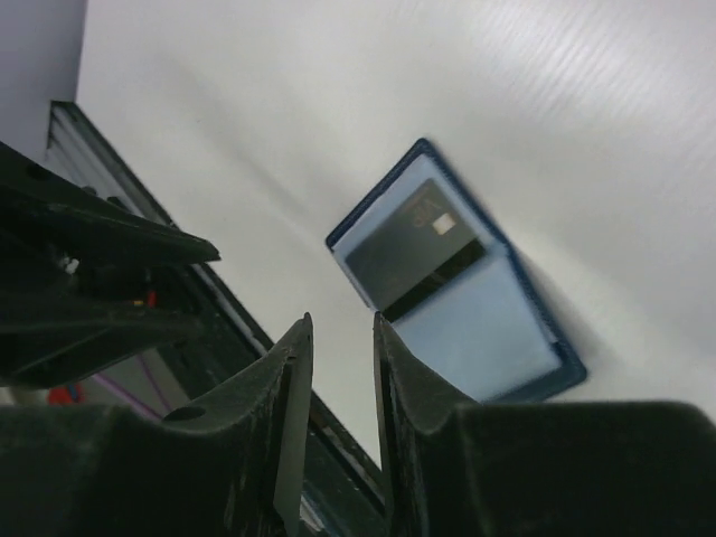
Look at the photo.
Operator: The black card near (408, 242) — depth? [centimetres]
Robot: 26.9 centimetres
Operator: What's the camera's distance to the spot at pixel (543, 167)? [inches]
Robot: 8.8 inches
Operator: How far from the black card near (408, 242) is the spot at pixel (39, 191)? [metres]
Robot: 0.186 metres
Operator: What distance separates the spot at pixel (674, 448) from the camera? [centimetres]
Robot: 3.2 centimetres
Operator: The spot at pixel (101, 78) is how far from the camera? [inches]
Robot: 19.4 inches
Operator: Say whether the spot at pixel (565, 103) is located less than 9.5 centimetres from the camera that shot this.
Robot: no
